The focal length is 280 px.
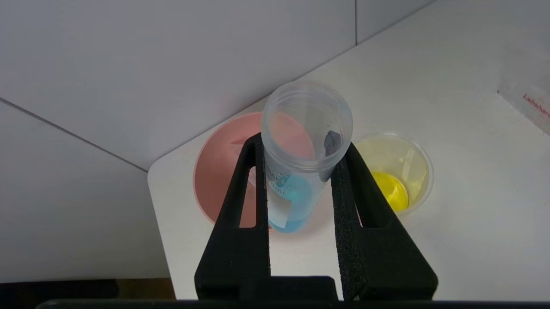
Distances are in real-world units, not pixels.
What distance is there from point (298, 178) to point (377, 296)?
0.053 m

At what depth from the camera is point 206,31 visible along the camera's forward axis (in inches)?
12.20

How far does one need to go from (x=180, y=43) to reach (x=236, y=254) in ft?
0.961

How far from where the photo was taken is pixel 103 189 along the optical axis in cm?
44.7

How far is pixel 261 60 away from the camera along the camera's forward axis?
0.383m

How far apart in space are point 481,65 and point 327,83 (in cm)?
20.6

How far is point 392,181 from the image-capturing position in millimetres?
339

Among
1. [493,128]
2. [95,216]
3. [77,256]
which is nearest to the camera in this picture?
[493,128]

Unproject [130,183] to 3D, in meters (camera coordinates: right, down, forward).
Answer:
(-0.241, 0.054, 0.470)

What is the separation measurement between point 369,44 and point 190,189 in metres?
0.355

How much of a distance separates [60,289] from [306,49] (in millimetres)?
757

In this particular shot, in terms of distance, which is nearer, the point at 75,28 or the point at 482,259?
the point at 75,28

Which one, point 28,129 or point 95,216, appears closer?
point 28,129

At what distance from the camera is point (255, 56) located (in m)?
0.373

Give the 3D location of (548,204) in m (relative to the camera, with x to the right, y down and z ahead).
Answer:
(0.296, 0.057, 0.296)

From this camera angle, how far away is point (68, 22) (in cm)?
24.4

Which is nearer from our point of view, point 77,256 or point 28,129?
point 28,129

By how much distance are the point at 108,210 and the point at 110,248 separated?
0.182 meters

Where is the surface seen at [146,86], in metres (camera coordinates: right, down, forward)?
(-0.151, -0.080, 0.333)

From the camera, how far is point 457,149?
0.341 m

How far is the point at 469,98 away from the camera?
35.9 centimetres

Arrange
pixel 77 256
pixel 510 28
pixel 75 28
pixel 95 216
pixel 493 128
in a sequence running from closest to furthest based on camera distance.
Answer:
pixel 75 28
pixel 493 128
pixel 510 28
pixel 95 216
pixel 77 256

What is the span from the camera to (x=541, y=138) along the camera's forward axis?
12.62 inches
